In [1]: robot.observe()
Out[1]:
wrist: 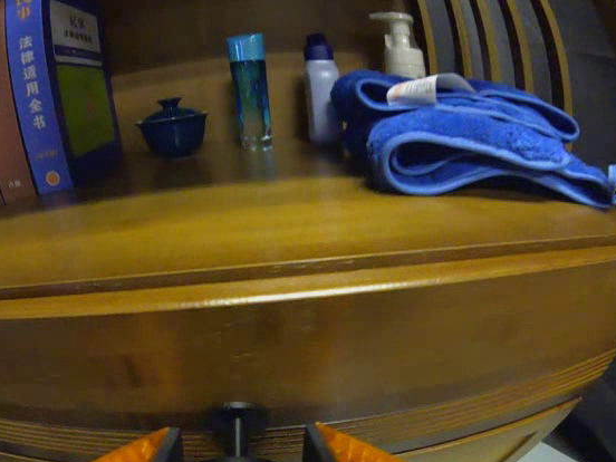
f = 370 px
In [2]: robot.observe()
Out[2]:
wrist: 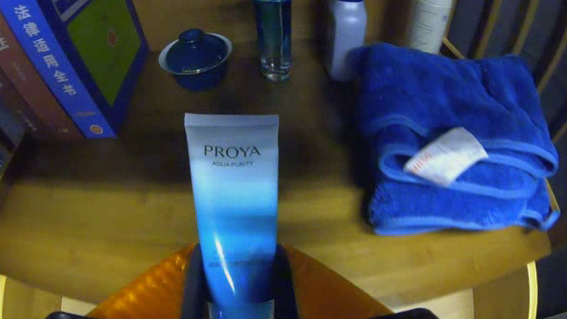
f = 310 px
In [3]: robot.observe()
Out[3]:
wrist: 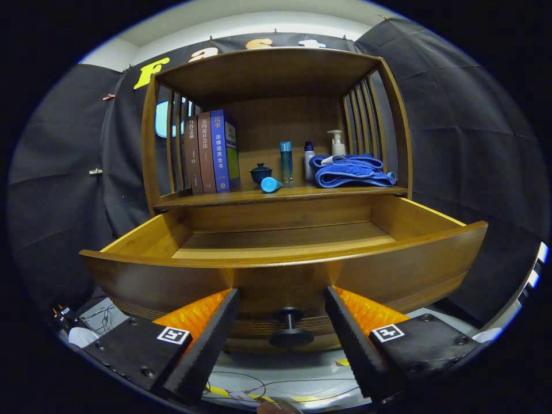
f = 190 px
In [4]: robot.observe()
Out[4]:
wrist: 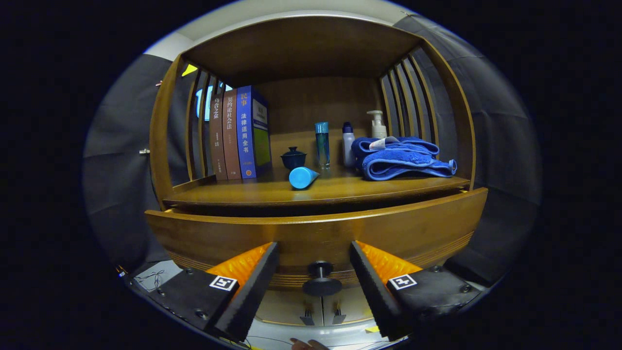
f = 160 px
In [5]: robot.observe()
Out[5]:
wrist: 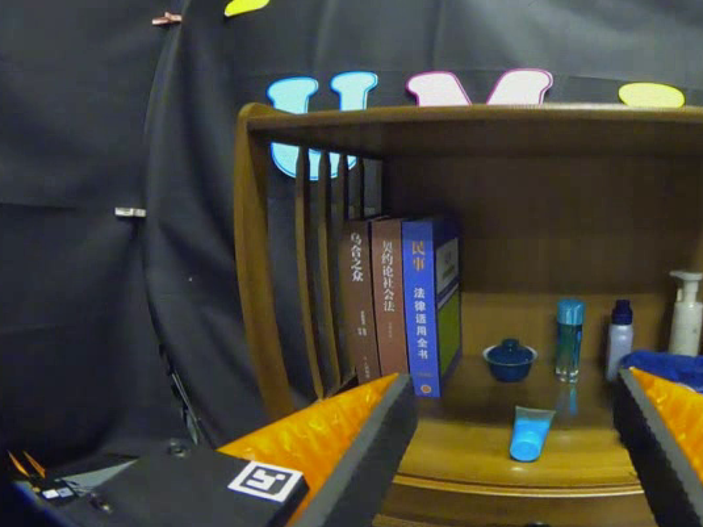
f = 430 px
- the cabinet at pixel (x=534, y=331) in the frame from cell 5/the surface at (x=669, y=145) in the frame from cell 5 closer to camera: the surface at (x=669, y=145) in the frame from cell 5
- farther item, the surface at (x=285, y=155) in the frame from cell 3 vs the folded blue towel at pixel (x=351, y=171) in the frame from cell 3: the surface at (x=285, y=155) in the frame from cell 3
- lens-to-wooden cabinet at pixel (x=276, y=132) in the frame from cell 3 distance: 62.0 cm
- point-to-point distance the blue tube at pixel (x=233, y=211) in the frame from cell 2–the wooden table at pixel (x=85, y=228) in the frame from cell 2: 17.7 cm
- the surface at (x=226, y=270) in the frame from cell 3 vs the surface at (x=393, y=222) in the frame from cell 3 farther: the surface at (x=393, y=222) in the frame from cell 3
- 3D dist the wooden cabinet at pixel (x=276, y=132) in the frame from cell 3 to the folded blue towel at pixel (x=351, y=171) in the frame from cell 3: 37.4 cm
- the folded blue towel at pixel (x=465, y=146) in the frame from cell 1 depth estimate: 17.2 cm
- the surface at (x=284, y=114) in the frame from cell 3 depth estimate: 60.1 cm
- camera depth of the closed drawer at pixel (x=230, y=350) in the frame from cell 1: 11.3 cm
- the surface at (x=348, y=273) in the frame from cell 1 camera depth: 11.9 cm
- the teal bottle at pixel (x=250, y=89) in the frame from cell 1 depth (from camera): 33.0 cm
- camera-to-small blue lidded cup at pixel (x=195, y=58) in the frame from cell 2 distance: 26.3 cm
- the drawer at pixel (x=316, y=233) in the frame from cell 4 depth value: 13.0 cm
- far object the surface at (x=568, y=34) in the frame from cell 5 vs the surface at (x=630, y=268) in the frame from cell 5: the surface at (x=568, y=34) in the frame from cell 5
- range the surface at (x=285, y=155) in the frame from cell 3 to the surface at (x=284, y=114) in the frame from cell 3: 21.2 cm
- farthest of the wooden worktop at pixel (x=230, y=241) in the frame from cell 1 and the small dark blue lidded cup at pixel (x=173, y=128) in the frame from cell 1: the small dark blue lidded cup
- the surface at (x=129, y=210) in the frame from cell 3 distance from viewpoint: 96.8 cm
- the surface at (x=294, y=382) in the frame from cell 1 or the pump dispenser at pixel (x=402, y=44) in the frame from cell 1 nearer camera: the surface at (x=294, y=382) in the frame from cell 1
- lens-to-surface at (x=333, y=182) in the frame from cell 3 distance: 38.0 cm
